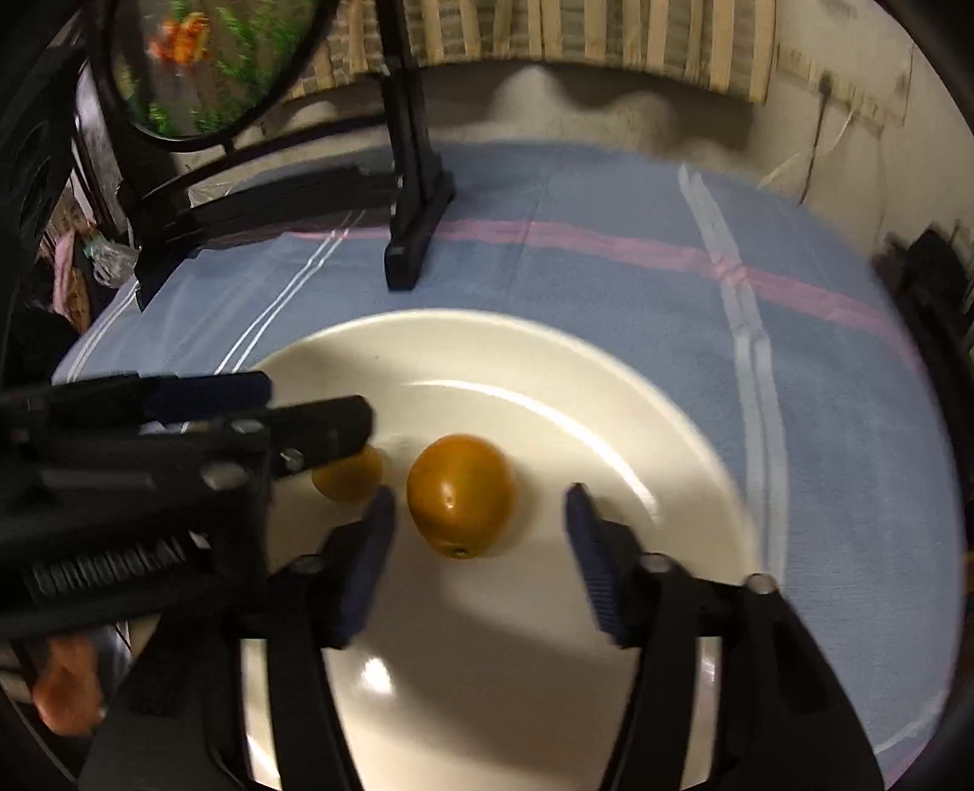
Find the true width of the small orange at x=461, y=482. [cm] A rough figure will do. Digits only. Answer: 4
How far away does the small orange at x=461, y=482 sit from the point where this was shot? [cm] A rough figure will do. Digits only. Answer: 11
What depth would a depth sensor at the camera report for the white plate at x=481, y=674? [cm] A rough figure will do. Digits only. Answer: 11
